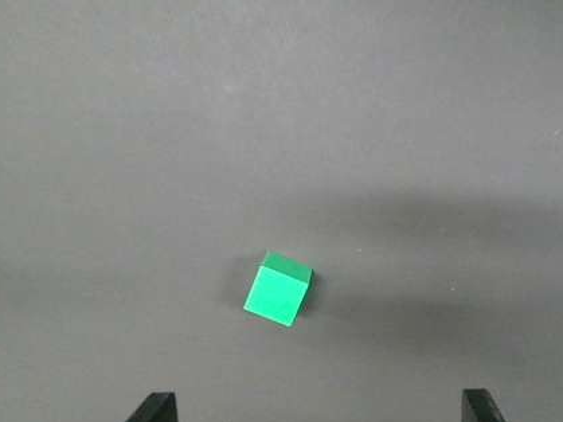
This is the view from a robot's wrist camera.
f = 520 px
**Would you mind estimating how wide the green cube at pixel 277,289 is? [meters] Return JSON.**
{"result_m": 0.037}

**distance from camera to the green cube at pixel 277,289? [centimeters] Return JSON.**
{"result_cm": 35.7}

